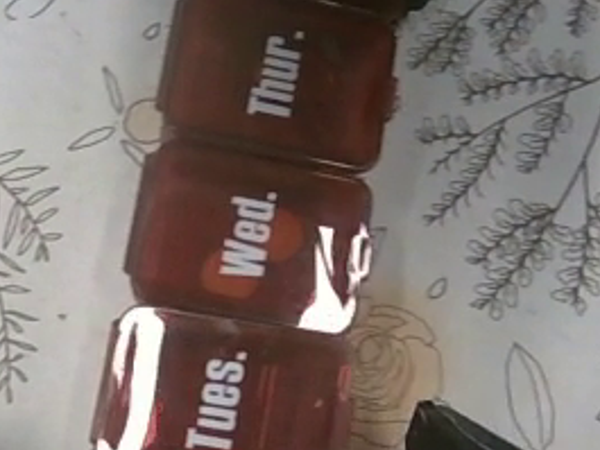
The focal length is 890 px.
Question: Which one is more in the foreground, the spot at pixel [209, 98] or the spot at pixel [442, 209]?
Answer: Closer: the spot at pixel [209, 98]

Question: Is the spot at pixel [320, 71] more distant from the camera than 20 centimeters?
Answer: nope

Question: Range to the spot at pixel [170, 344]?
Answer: Looks like 13.9 centimeters.

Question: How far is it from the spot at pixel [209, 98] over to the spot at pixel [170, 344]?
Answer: It comes to 4.3 centimeters.

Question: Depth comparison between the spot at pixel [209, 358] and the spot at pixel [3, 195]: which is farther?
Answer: It would be the spot at pixel [3, 195].

